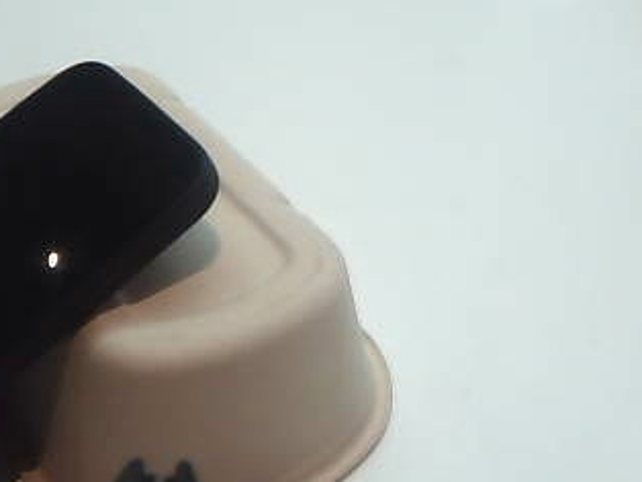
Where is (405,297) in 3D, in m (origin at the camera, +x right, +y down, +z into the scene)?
(0.029, 0.019, 0.332)

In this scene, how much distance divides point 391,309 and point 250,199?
74 millimetres

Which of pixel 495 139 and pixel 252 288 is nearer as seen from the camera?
pixel 252 288

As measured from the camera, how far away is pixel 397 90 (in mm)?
445

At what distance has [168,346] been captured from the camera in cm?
23.5

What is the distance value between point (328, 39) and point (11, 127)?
0.244 metres

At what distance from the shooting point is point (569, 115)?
0.439 meters

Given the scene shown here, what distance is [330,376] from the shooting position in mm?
267

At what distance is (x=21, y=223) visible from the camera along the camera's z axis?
9.92 inches

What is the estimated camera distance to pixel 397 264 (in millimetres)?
346

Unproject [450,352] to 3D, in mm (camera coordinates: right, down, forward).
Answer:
(42, 36, 314)

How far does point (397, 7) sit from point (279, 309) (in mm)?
317

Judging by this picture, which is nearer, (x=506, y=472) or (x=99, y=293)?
(x=99, y=293)

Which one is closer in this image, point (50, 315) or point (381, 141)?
point (50, 315)

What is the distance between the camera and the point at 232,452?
0.256 m

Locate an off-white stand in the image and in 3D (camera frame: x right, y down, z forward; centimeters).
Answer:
(240, 368), at (-2.1, 3.3, 24.4)

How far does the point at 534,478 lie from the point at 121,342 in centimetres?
12.5

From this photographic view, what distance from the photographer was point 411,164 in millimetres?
397
